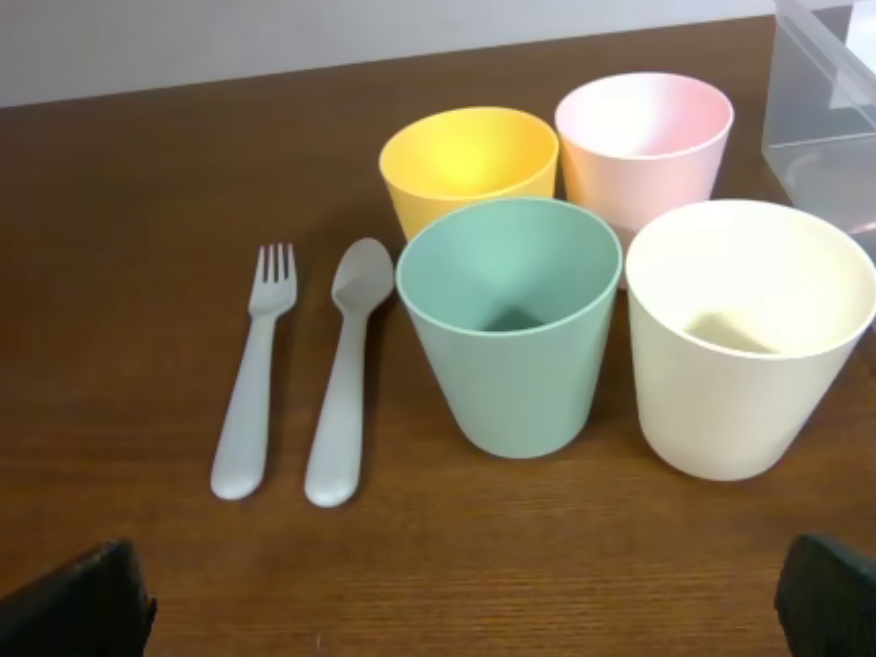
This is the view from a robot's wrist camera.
Getting the TCP in line with the yellow cup at <471, 154> takes 0.0 cm right and 1.1 cm up.
The distance from the fingertips to the white spoon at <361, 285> is 27.0 cm.
The along-axis distance from the fingertips to the white fork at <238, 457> works out to 16.2 cm.
The camera is separated from the yellow cup at <471, 154> by 32.0 cm.
